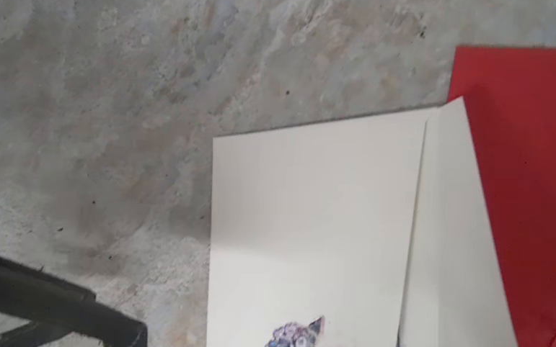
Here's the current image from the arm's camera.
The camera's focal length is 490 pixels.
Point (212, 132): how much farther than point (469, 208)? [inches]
2.3in
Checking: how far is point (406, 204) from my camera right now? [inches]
8.3in
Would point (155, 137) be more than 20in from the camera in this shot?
No
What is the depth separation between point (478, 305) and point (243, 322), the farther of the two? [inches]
1.5in
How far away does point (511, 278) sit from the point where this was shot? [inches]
7.4in
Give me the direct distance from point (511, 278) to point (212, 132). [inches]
6.2in
